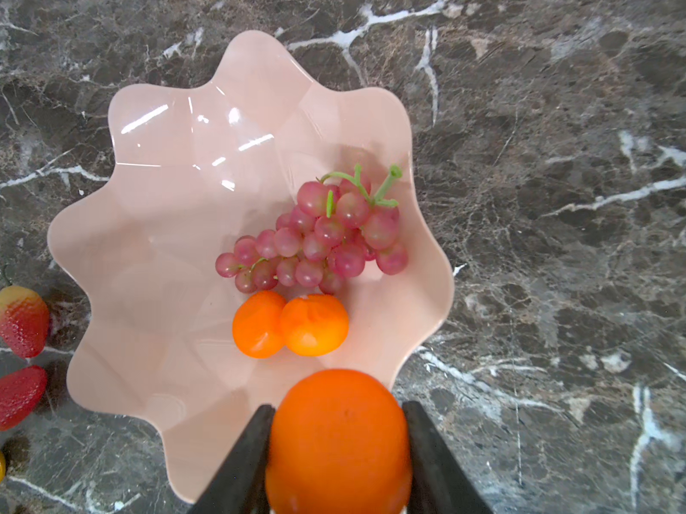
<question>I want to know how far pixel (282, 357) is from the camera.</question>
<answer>21.0 centimeters</answer>
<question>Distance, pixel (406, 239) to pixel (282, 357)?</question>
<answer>12.1 centimeters</answer>
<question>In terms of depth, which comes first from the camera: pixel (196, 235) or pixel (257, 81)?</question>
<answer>Pixel (257, 81)</answer>
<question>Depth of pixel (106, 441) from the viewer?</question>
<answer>25.4 centimeters</answer>
